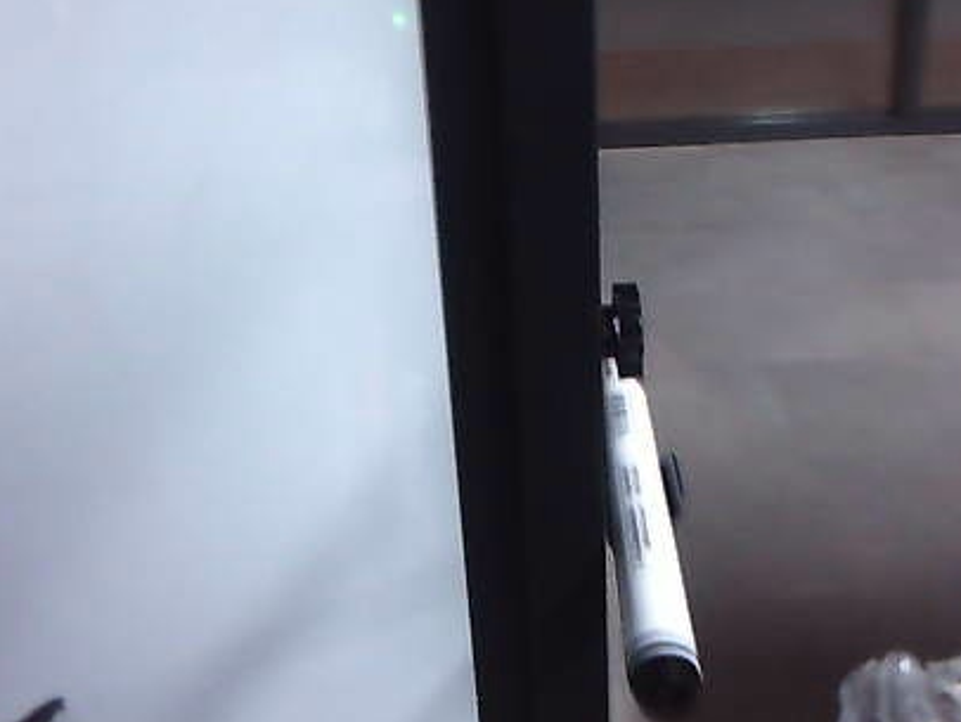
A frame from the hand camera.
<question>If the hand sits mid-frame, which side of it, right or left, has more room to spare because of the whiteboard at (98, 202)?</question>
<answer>Right</answer>
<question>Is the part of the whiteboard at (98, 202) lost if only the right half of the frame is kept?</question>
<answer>Yes</answer>
